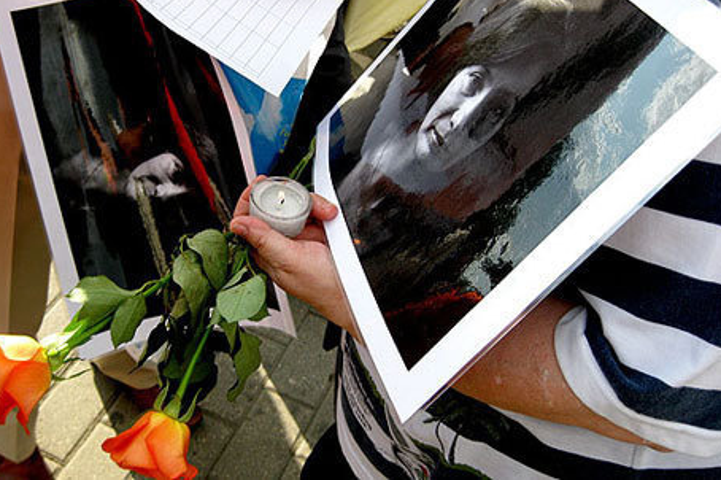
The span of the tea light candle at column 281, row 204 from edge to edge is 5 cm.
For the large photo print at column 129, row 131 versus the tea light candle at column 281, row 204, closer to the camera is the tea light candle.
